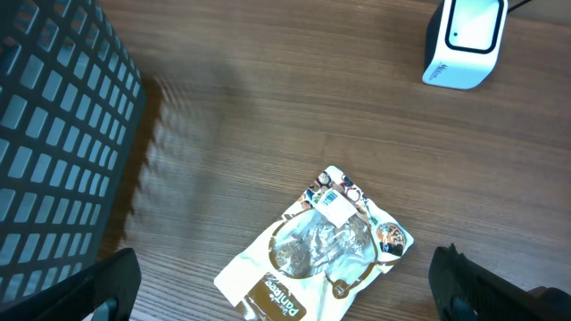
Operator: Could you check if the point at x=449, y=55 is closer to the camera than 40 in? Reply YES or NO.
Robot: YES
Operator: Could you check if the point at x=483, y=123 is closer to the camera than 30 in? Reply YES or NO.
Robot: YES
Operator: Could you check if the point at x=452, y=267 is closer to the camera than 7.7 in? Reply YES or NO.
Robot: YES
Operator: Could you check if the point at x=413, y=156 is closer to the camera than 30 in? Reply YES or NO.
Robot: YES
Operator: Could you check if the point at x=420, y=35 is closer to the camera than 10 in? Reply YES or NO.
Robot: NO
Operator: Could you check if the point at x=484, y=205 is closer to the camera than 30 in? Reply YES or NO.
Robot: YES
